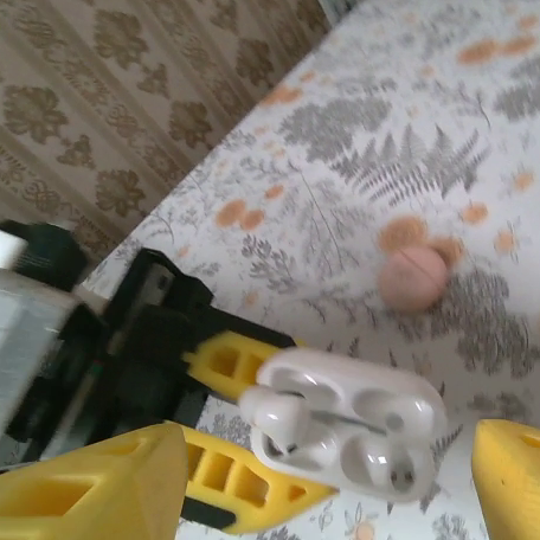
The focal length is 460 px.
The distance separating the white earbud near x=280, y=415 from the fingertips is 48 mm.
